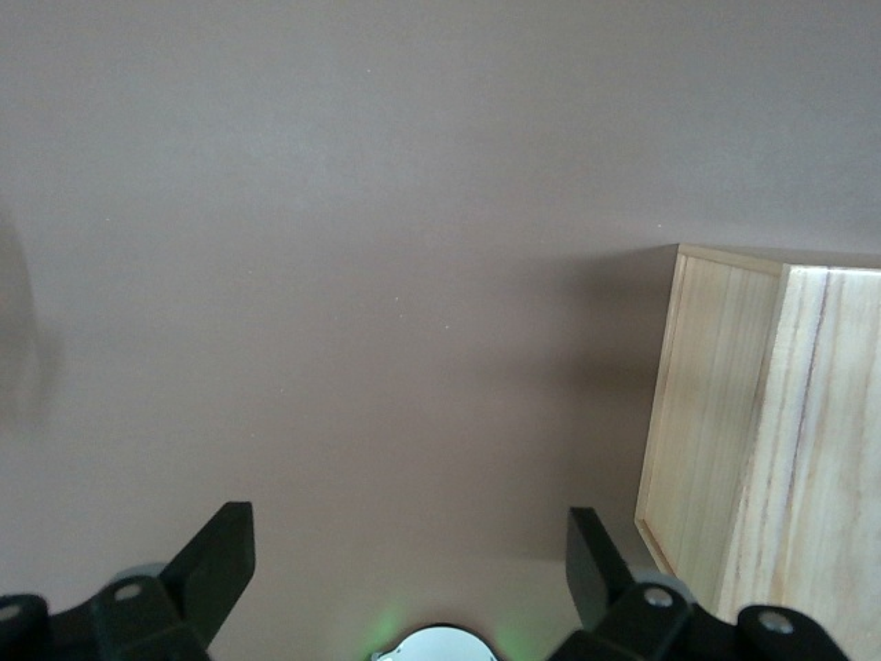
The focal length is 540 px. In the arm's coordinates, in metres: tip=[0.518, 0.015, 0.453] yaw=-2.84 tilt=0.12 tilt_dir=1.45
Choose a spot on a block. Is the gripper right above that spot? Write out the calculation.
Block: pixel (760, 503)
Where the gripper would land: (455, 311)
Gap right in the picture ~ 0.248 m
Gap up in the picture ~ -0.124 m
Picture right, in the arm's axes = (cos(yaw), sin(yaw)) = (cos(-2.84), sin(-2.84)) = (-0.955, -0.297)
Picture up, in the arm's axes = (-sin(yaw), cos(yaw)) = (0.297, -0.955)
Move = gap right * picture right + gap up * picture up = 0.248 * (-0.955, -0.297) + (-0.124) * (0.297, -0.955) = (-0.274, 0.045) m
Goal = tip + move = (0.518, 0.015) + (-0.274, 0.045) = (0.244, 0.060) m
Length of the move = sqrt((-0.274)**2 + 0.045**2) = 0.278 m
Lined up (within 0.02 m)? 0.278 >= 0.02, so no
